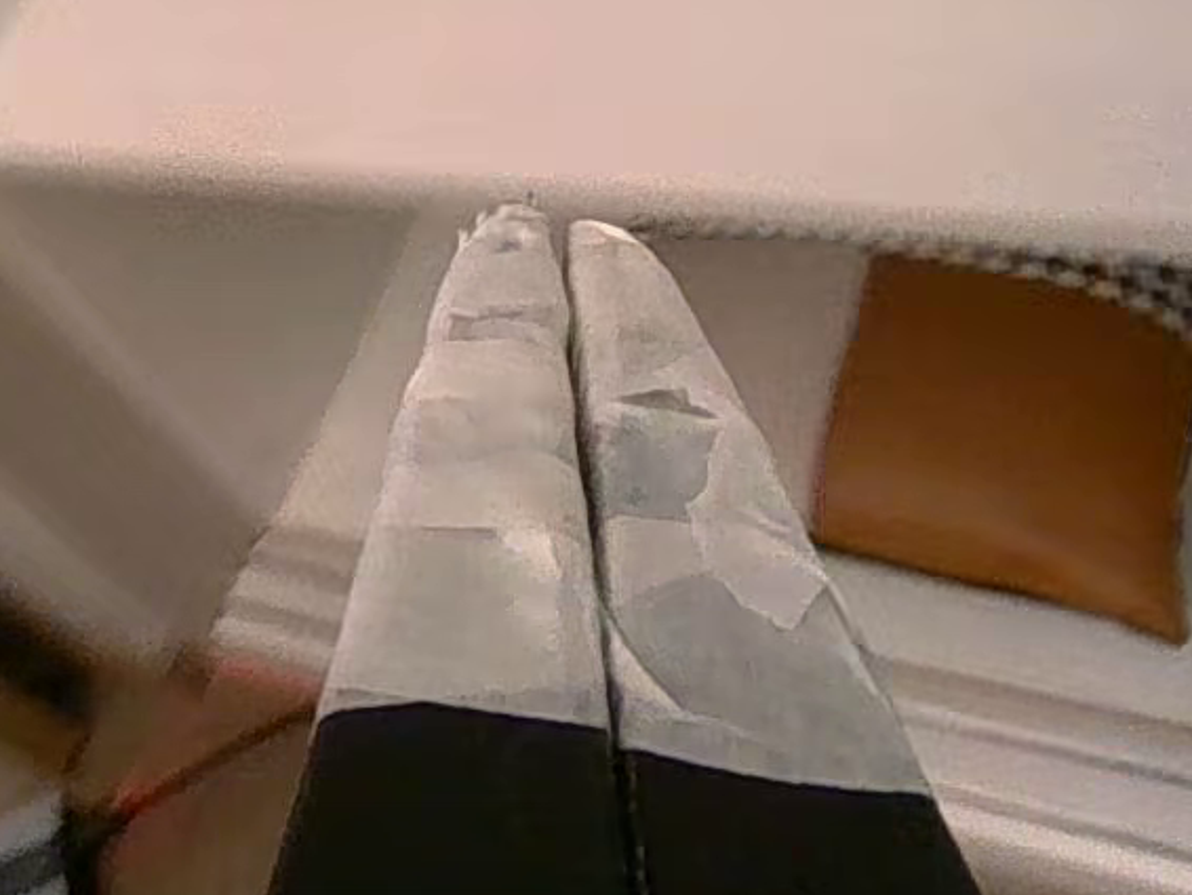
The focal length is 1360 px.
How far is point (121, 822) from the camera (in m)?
1.067
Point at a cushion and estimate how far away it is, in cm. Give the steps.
Pixel: (1024, 363)
Edge pixels: (829, 423), (1187, 456)
Apparent size = √((1187 − 829)² + (456 − 423)²) = 360 px
True size ≈ 20.4 cm
Depth = focal length × true size ÷ apparent size = 1360 × 20.4 ÷ 360 = 77.1 cm
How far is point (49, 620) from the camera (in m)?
1.090
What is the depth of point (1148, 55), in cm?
48.2
